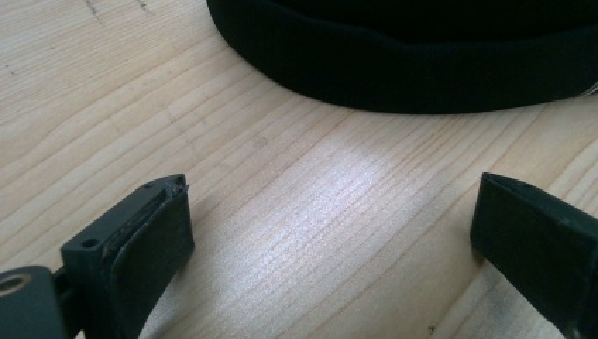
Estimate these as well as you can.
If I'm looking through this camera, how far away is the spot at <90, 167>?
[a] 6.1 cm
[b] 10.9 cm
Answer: [b]
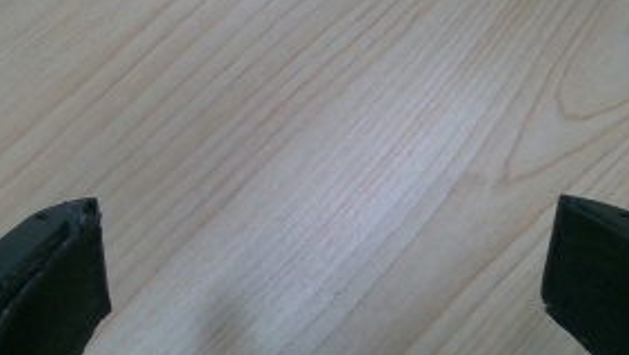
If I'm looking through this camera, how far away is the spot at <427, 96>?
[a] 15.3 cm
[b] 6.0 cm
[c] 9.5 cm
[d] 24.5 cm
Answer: [a]
